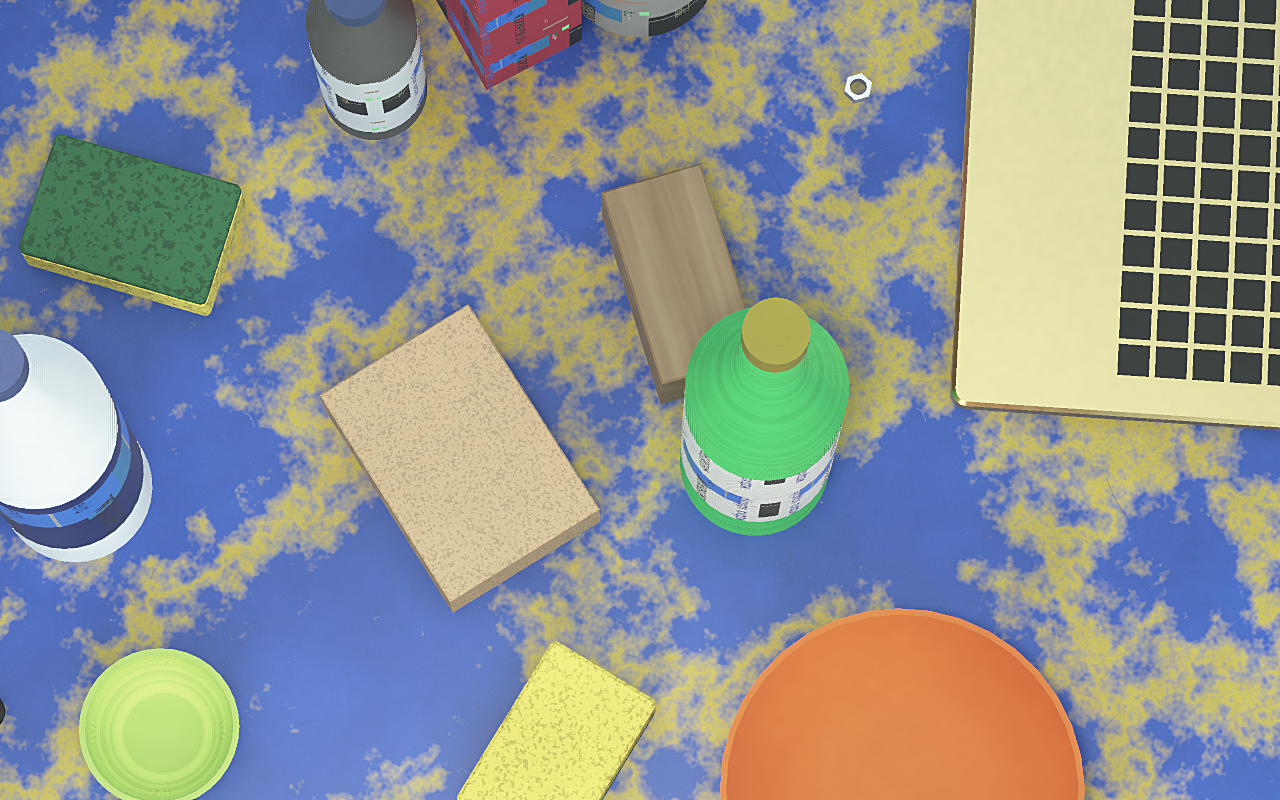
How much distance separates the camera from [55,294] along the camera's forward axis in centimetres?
214.3

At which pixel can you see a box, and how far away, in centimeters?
(460, 458), 209.0 centimeters

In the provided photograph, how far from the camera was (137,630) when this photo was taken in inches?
83.00

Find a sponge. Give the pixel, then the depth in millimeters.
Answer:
[132,224], 2119 millimeters

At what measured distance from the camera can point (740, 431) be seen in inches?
75.56

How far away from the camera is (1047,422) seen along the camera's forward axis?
2132mm

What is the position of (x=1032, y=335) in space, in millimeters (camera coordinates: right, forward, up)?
(199, 2129, 33)

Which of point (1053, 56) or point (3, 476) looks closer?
point (3, 476)

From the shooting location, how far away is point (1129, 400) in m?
2.122

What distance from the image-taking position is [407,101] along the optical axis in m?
2.119

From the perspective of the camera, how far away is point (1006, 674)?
6.810 ft

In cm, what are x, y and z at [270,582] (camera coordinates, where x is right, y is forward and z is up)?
(-18.6, 211.3, -9.2)

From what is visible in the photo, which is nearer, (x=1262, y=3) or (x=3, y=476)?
(x=3, y=476)

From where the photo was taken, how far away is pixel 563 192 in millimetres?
2155

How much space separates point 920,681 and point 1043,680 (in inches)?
2.61

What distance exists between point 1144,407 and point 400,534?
0.381m

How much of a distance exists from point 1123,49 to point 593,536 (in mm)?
371

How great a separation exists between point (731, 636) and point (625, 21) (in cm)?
31.8
